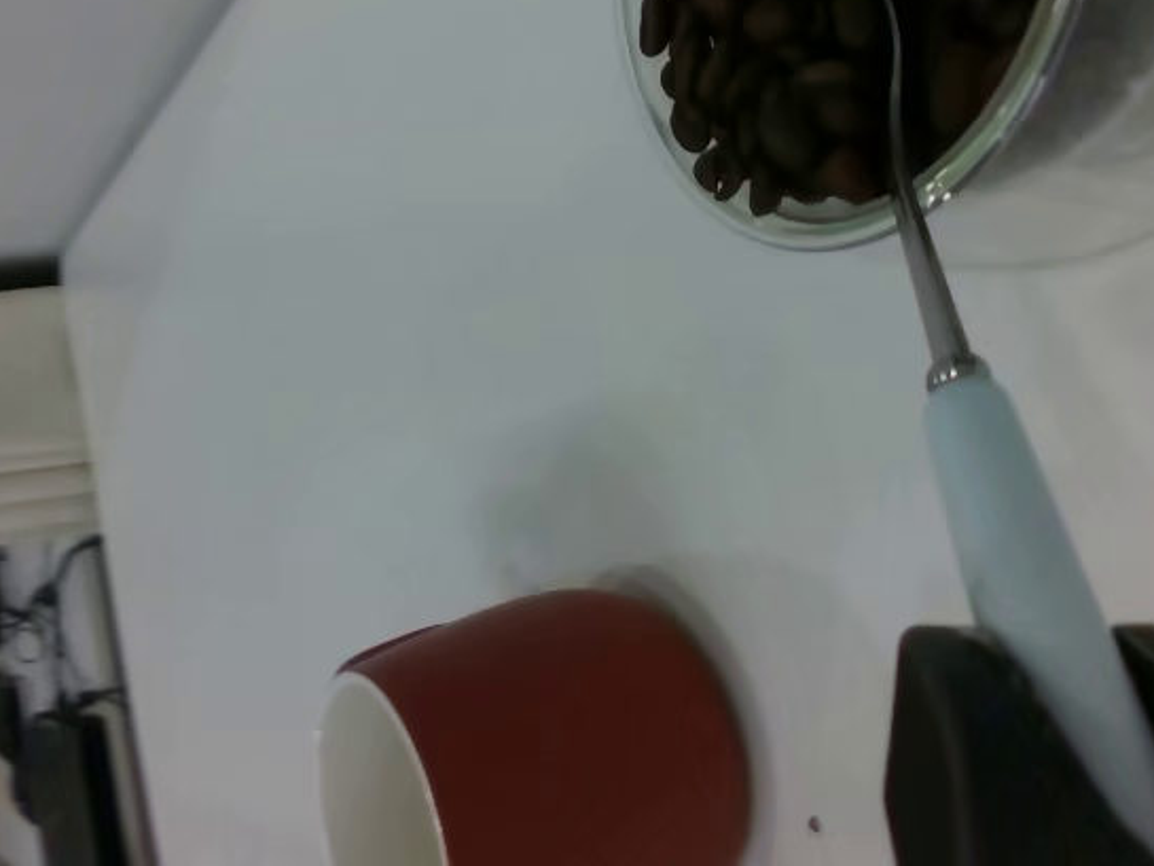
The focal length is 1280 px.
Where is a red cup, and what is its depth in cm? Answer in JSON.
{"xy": [551, 729], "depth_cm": 30.1}
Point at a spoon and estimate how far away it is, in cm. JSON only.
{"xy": [1028, 585], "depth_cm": 12.1}
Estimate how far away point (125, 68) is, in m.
0.63
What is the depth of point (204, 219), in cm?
64.1
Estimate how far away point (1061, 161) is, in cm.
23.4
